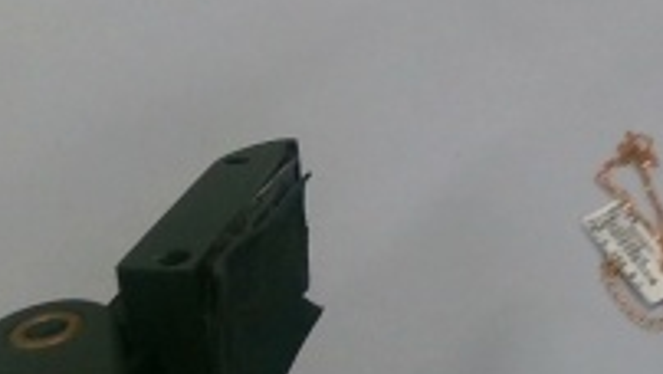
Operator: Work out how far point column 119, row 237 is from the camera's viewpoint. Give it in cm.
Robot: About 19.0 cm.
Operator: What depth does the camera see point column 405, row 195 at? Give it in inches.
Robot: About 7.6 in.
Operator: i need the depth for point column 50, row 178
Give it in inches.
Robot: About 7.8 in.
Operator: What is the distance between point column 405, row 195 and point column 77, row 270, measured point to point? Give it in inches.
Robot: About 3.3 in.
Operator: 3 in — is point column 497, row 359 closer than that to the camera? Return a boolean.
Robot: False
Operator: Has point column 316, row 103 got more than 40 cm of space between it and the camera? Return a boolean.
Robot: False
